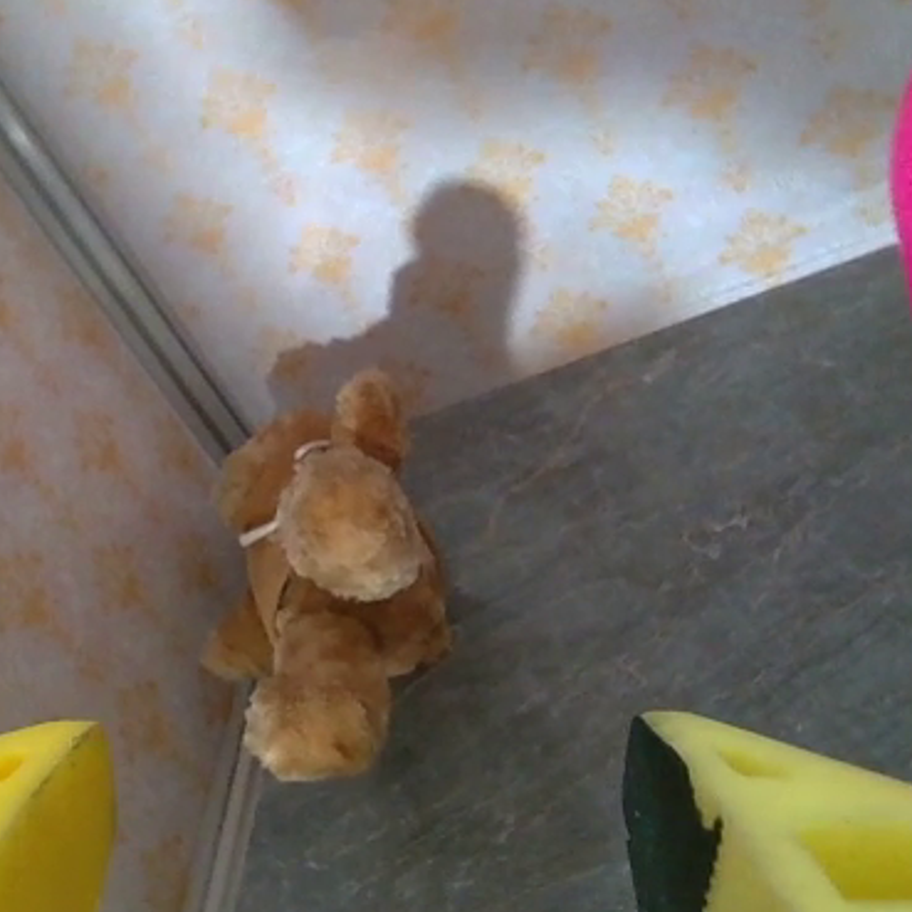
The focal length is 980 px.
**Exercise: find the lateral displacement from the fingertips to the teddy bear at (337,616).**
From here, 0.010 m left.

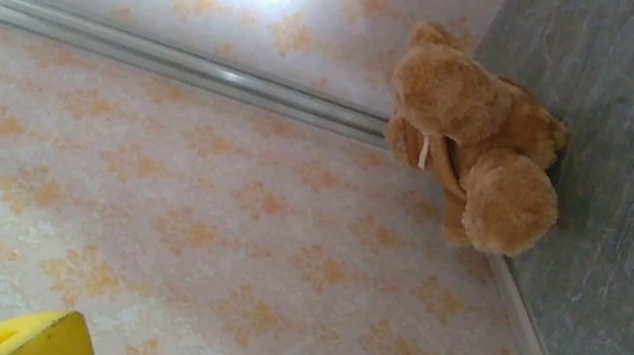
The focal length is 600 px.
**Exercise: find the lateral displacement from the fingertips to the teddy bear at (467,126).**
From here, 0.068 m right.

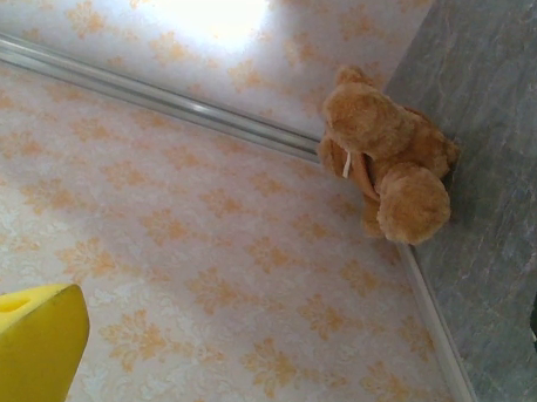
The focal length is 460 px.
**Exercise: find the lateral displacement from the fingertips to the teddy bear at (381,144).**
From here, 0.075 m right.

